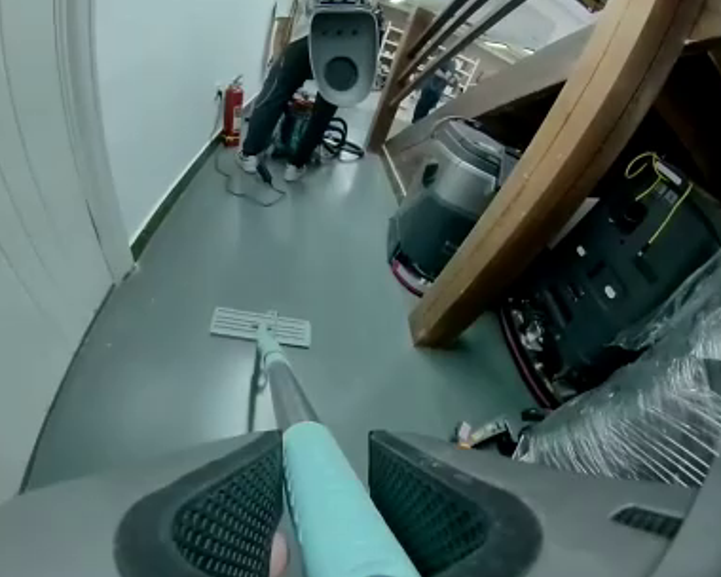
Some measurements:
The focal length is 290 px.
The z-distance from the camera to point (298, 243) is 63.7 inches.
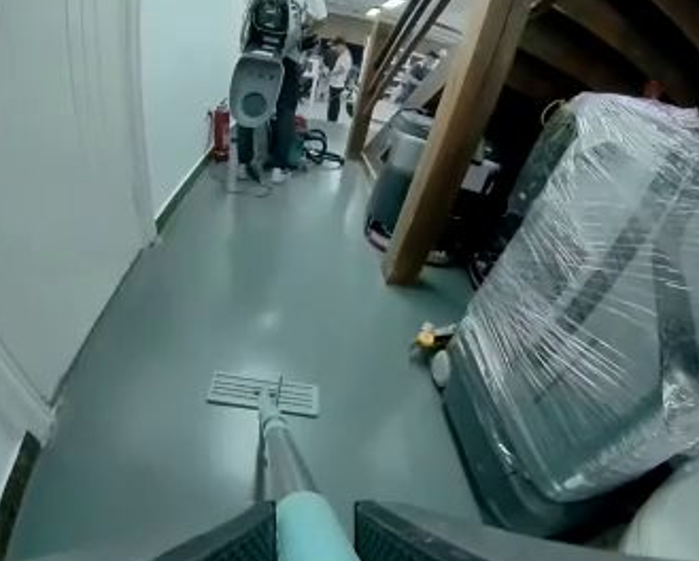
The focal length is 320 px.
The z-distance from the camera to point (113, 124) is 44.2 inches.
